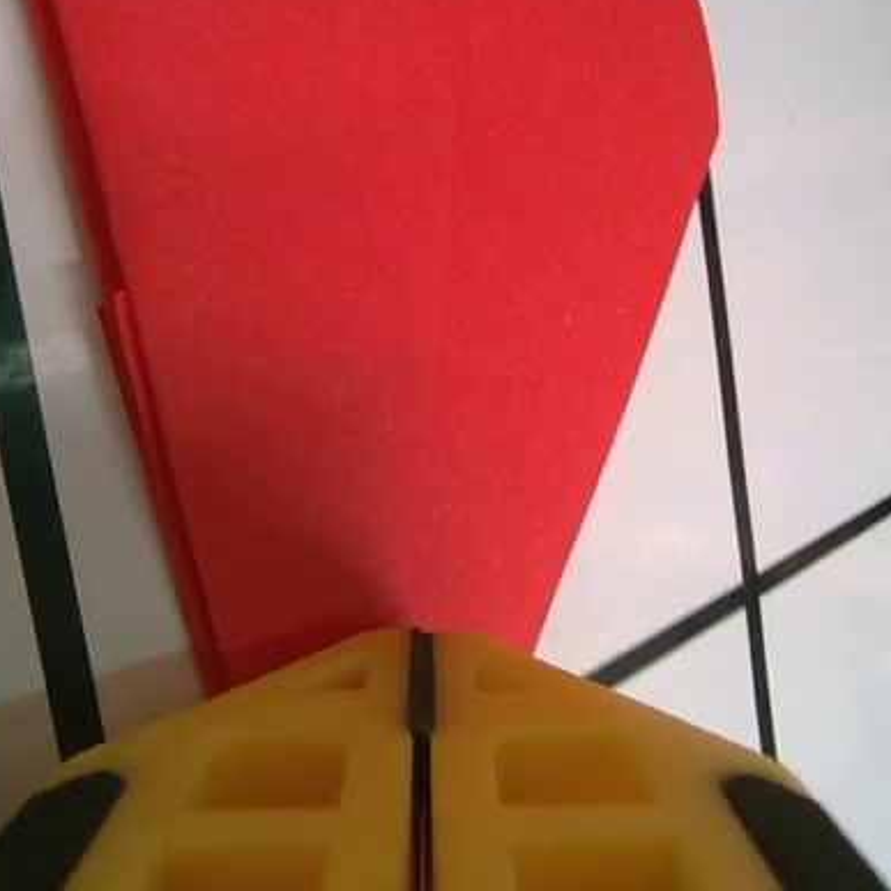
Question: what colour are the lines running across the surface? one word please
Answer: black

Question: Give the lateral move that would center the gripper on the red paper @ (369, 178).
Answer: left 0.6 cm

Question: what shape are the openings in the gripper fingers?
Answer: roughly rectangular

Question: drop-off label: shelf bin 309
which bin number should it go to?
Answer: bin 309

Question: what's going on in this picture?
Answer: a yellow gripper with its two fingers together is right by a folded red sheet lying on a white surface with dark lines.

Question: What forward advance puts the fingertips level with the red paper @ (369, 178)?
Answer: 2.5 cm

